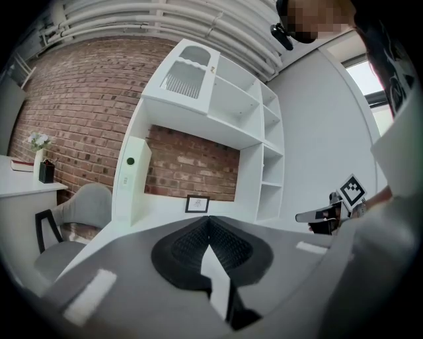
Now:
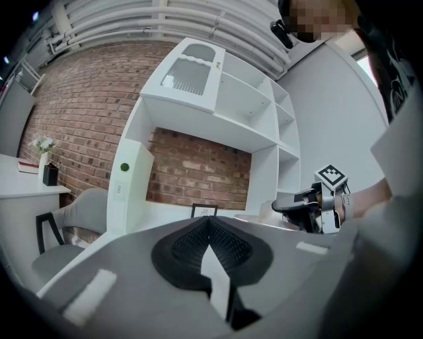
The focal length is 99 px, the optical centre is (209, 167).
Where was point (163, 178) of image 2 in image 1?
[159, 172]
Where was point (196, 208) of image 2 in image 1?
[190, 198]
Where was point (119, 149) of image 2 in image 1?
[125, 145]
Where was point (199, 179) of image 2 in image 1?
[193, 173]
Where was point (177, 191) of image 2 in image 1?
[172, 184]
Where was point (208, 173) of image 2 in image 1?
[201, 168]
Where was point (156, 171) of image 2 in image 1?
[153, 165]
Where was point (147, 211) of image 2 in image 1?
[145, 203]
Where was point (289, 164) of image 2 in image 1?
[273, 160]
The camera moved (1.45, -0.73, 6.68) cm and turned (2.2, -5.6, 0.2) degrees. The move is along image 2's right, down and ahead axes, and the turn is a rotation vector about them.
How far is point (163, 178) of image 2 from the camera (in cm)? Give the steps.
Match in image 1: (159, 172)
Lens distortion: small
With the camera's turn undone = (159, 172) rotated by (-2.2, 5.6, -0.2) degrees = (171, 176)
Shift in x = 171 − 163 = 8 px, too small to triangulate
Depth by eye ≈ 57.7 cm
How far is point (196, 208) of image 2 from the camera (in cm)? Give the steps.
Match in image 1: (190, 198)
Lens distortion: small
With the camera's turn undone = (190, 198) rotated by (-2.2, 5.6, -0.2) degrees = (200, 202)
Shift in y = 202 − 208 = -6 px, too small to triangulate
Depth by eye ≈ 52.2 cm
